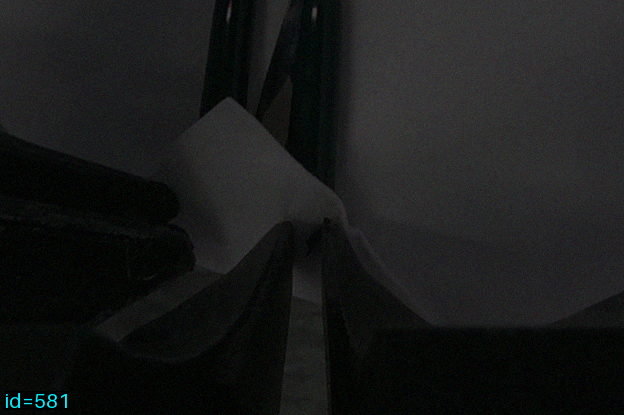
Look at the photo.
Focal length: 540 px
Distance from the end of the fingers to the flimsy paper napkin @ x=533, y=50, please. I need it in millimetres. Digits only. 76
